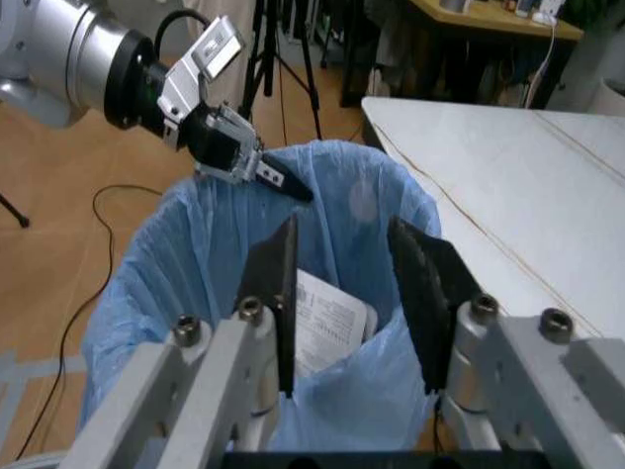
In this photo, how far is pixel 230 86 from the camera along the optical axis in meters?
1.044

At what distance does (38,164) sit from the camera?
1.495m

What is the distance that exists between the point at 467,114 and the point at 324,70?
7.468ft

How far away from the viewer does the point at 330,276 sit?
348mm

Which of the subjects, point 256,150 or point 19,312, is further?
point 19,312

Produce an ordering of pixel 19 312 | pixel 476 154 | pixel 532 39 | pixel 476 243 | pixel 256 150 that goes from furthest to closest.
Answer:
pixel 532 39 > pixel 19 312 > pixel 476 154 > pixel 476 243 > pixel 256 150

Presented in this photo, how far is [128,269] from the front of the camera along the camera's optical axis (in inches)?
9.12

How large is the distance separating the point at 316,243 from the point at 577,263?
1.035ft

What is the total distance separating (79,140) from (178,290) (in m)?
1.804

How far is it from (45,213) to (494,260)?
1.647m

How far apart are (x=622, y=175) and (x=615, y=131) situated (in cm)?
18.5

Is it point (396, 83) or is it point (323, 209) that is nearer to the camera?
point (323, 209)

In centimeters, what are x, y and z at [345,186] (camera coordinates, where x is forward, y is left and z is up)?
(31.6, -3.3, 3.5)

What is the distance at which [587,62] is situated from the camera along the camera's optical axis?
2366mm

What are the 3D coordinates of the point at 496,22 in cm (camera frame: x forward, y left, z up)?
(132.7, -76.8, 66.2)

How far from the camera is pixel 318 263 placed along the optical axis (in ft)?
1.152

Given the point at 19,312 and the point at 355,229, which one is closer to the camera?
the point at 355,229

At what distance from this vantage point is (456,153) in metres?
0.508

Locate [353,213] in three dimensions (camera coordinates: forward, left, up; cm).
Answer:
(32.2, -4.1, 1.6)

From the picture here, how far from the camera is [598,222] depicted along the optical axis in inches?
17.47

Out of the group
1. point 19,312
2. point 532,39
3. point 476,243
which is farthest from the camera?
point 532,39

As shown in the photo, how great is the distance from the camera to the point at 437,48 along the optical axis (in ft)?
4.357

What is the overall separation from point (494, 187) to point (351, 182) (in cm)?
27.2
